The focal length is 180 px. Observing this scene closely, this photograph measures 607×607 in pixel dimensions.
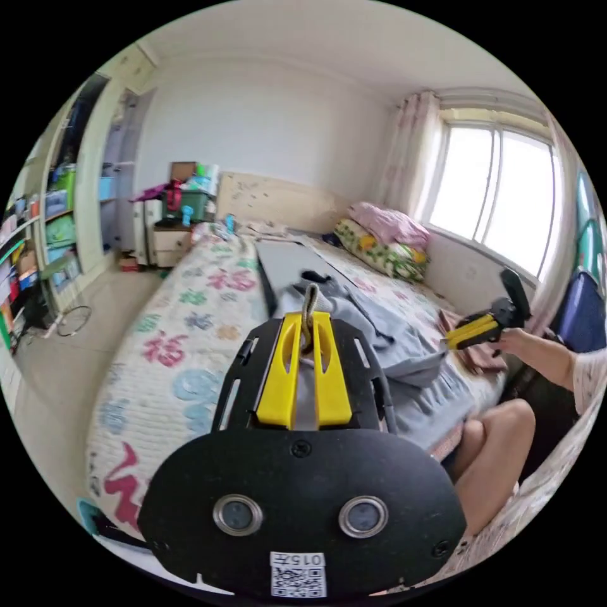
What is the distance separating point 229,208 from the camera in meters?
1.88

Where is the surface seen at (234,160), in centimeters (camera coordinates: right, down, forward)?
(-88.7, -184.2, 163.2)

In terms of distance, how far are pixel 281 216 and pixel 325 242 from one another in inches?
26.70

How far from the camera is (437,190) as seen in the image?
1.57 meters

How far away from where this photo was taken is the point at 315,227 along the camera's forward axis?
7.685ft

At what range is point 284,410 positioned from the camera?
6.3 centimetres

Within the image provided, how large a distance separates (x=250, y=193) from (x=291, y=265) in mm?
1524

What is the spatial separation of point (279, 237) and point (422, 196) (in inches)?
70.23

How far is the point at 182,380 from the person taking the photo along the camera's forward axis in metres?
0.34

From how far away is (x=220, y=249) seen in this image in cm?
116.7

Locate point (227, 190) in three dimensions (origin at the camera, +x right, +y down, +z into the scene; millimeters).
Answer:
(-955, -1458, 1769)

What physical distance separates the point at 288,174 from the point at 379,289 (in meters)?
1.93

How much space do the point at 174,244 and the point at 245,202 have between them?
1.00 m

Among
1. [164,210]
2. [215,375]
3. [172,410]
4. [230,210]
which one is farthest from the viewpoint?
[230,210]

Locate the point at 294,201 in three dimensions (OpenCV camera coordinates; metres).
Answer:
(-0.142, -1.416, 2.092)

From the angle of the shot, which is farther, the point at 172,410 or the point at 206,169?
the point at 206,169

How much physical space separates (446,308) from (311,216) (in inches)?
77.58

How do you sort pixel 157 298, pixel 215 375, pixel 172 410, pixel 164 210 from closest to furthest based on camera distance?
pixel 172 410 < pixel 215 375 < pixel 157 298 < pixel 164 210

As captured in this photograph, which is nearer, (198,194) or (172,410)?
(172,410)

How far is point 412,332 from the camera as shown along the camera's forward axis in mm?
711

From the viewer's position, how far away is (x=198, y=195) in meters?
1.48

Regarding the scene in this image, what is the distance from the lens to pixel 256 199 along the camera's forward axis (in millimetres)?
1933

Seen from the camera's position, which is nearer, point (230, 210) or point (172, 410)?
point (172, 410)
